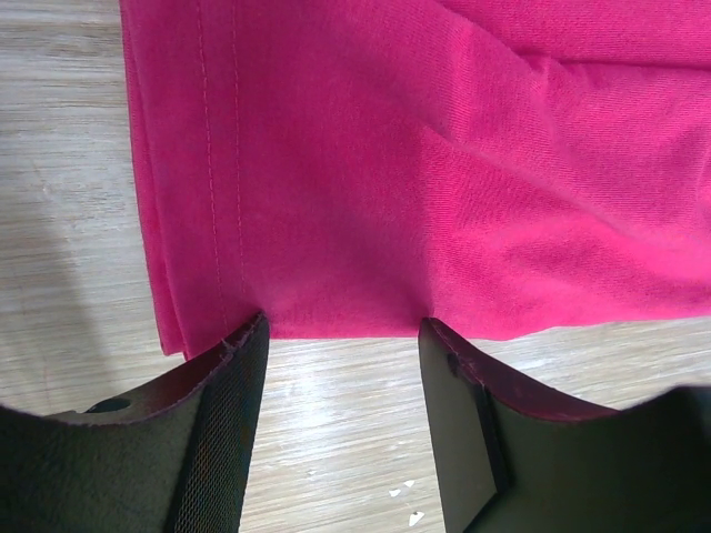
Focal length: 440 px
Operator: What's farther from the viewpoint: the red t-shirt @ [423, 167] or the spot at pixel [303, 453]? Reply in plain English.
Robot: From the camera's viewpoint, the farther of the red t-shirt @ [423, 167] and the spot at pixel [303, 453] is the spot at pixel [303, 453].
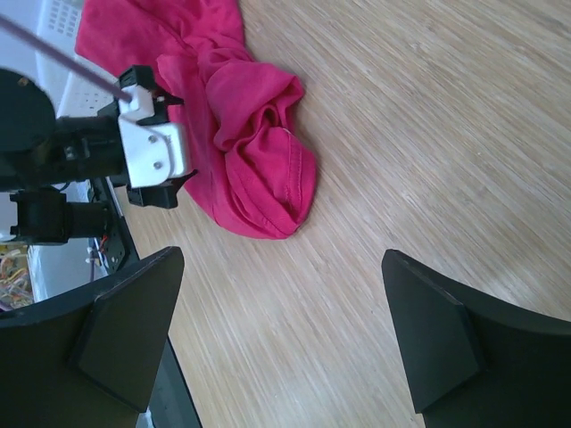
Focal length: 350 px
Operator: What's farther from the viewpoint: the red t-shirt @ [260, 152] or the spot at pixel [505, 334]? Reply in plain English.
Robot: From the camera's viewpoint, the farther of the red t-shirt @ [260, 152] and the spot at pixel [505, 334] is the red t-shirt @ [260, 152].
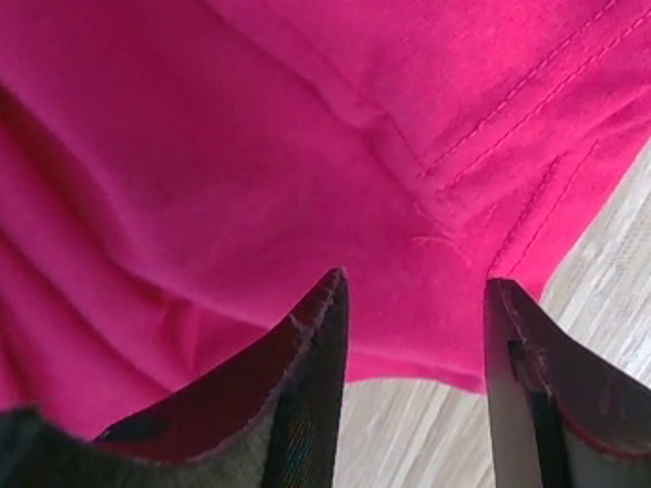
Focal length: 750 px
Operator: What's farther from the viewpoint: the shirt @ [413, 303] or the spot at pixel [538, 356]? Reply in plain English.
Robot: From the camera's viewpoint, the farther of the shirt @ [413, 303] and the spot at pixel [538, 356] is the shirt @ [413, 303].
